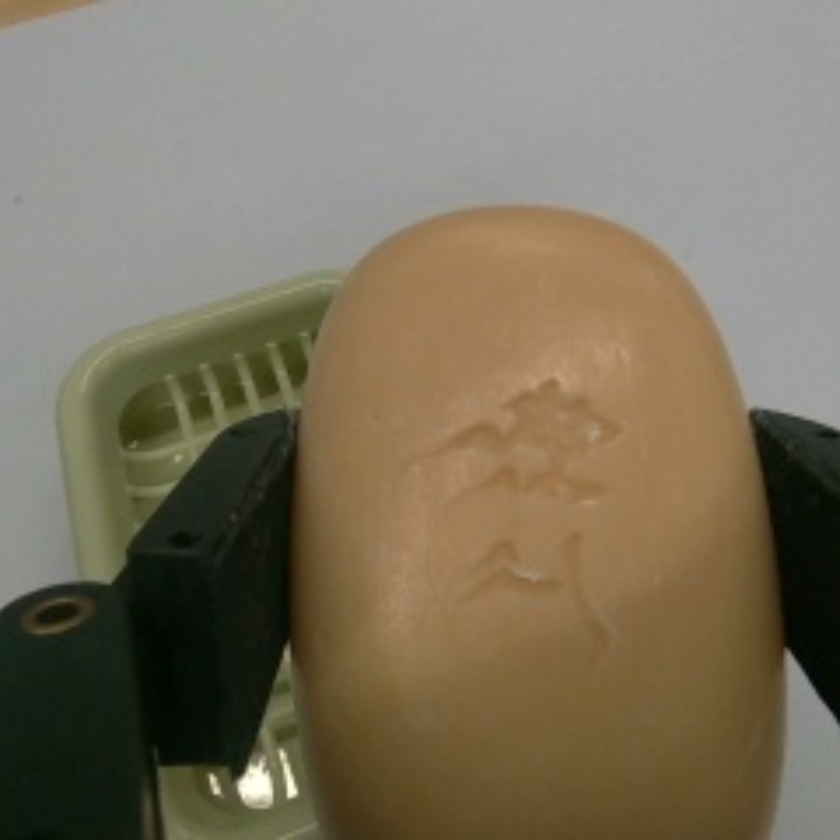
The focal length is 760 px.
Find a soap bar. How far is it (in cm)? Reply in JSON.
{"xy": [533, 589], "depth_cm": 7.3}
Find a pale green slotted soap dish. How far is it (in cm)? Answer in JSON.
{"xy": [204, 369], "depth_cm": 18.9}
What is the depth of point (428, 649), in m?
0.072
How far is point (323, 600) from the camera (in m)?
0.079
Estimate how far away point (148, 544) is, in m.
0.068
